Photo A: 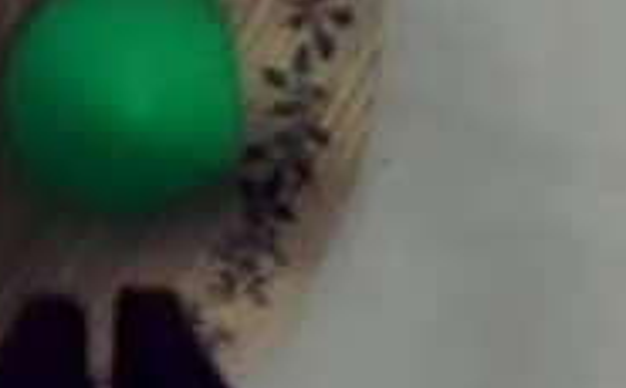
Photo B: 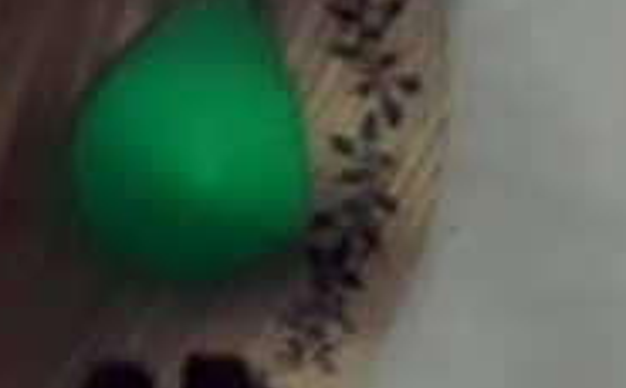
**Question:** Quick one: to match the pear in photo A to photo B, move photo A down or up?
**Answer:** Down

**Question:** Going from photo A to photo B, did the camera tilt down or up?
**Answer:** Up

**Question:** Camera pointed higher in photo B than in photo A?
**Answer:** Yes

